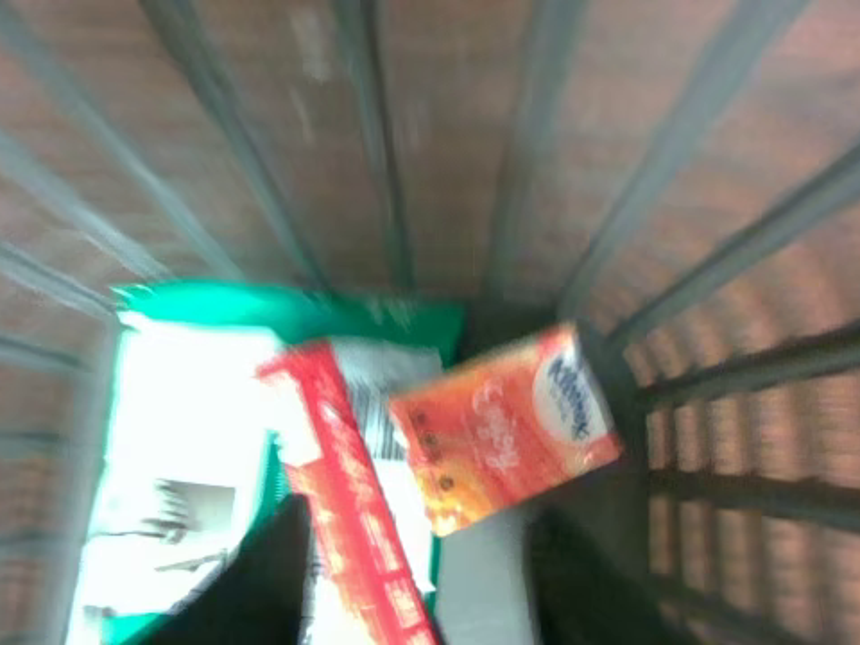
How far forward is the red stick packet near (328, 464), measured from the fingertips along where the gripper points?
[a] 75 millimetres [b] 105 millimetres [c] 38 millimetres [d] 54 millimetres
[b]
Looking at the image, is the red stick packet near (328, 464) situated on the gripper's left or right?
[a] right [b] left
[b]
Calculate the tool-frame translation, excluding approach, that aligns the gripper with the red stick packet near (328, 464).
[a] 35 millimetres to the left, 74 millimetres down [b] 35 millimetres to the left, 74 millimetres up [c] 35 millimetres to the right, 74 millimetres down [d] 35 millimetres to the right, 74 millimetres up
[a]
